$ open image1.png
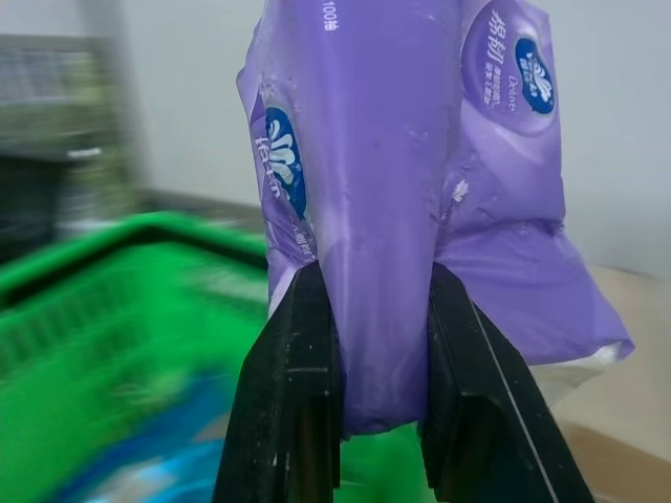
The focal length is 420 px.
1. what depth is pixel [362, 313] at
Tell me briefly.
The depth is 0.065 m.
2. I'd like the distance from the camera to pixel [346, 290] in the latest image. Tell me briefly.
0.066 m or so.
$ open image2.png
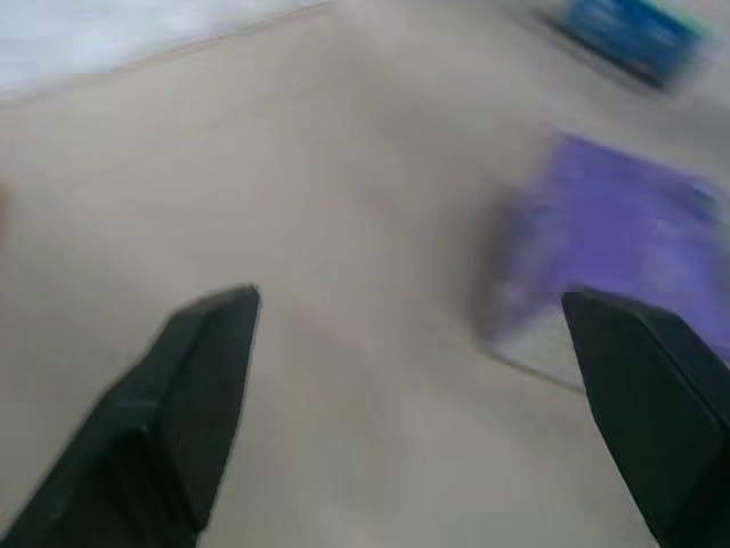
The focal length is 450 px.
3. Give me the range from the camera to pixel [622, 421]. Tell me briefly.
0.077 m, roughly.
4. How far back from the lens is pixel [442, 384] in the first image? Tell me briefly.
The depth is 0.061 m.
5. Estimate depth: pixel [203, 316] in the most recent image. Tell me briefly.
Approximately 0.074 m.
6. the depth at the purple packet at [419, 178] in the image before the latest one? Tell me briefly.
Approximately 0.072 m.
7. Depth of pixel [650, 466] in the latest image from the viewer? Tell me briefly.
Estimated at 0.069 m.
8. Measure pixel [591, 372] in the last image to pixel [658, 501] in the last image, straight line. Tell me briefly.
They're about 0.026 m apart.
